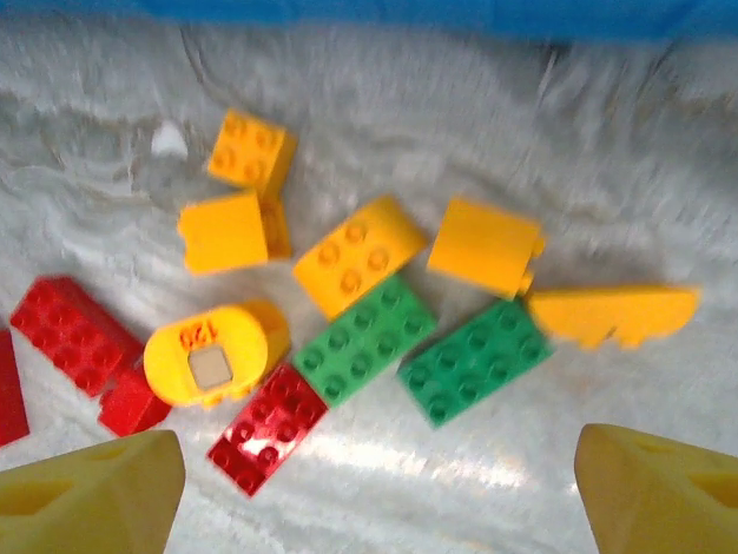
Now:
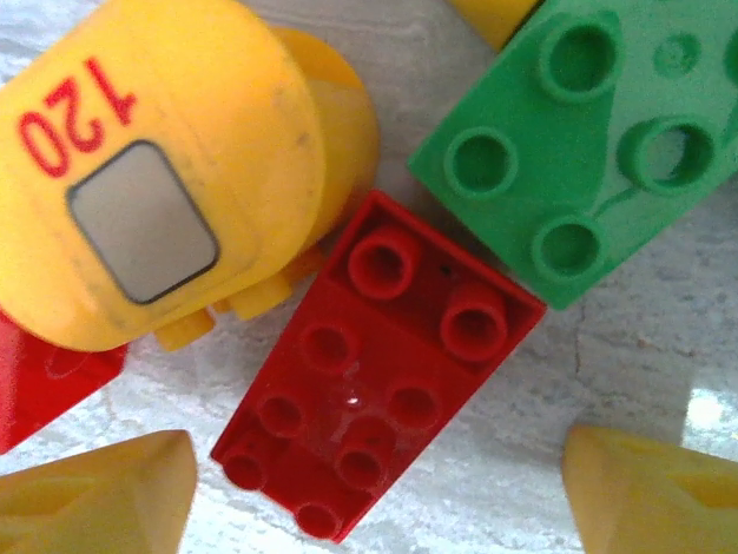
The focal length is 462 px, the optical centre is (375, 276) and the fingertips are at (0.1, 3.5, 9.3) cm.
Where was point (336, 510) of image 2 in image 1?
[252, 480]
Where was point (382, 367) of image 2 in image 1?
[276, 423]
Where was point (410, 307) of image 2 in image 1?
[287, 402]
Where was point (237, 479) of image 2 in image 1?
[216, 461]
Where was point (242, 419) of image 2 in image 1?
[222, 439]
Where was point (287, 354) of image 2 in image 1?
[243, 415]
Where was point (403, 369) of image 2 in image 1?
[283, 424]
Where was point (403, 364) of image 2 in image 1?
[283, 423]
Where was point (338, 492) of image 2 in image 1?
[254, 471]
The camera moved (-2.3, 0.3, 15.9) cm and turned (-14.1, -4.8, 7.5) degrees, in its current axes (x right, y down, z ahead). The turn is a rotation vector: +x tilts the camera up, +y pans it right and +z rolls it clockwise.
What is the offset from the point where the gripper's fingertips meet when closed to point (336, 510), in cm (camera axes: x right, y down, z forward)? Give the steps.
Match in image 1: (252, 480)
Lens distortion: small
With the camera's turn undone = (252, 480) rotated by (14.1, 4.8, -7.5) degrees = (318, 364)
Parallax in y = 364 − 510 = -146 px
Pixels from centre = 364 − 276 = 88 px
Depth = (focal length × move down − pixels from centre × move ahead) / parallax = (462 × 0.3 − 88 × 15.9) / (-146) = (138.6 − 1399.2) / (-146) = -1260.6 / (-146) = 8.6 cm
Right of the camera = (x − centre x) × depth / focal length = (336 − 375) × 8.6 / 462 = -0.7 cm
Down from the camera = (y − centre y) × depth / focal length = (510 − 276) × 8.6 / 462 = 4.4 cm
Offset = (right, down, depth) − fingertips = (-0.7, 4.4, 8.6) − (0.1, 3.5, 9.3) = (-0.8, 0.9, -0.7) cm
Between the fingers? yes
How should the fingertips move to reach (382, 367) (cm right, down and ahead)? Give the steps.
Match in image 1: (276, 423)
Lens distortion: small
With the camera's turn undone = (276, 423) rotated by (14.1, 4.8, -7.5) degrees = (331, 312)
Parallax in y = 312 − 367 = -55 px
Pixels from centre = 312 − 276 = 36 px
Depth = (focal length × move down − pixels from centre × move ahead) / parallax = (462 × 0.3 − 36 × 15.9) / (-55) = (138.6 − 572.4) / (-55) = -433.8 / (-55) = 7.9 cm
Right of the camera = (x − centre x) × depth / focal length = (382 − 375) × 7.9 / 462 = 0.1 cm
Down from the camera = (y − centre y) × depth / focal length = (367 − 276) × 7.9 / 462 = 1.6 cm
Offset = (right, down, depth) − fingertips = (0.1, 1.6, 7.9) − (0.1, 3.5, 9.3) = (0.0, -1.9, -1.4) cm
Between the fingers? no
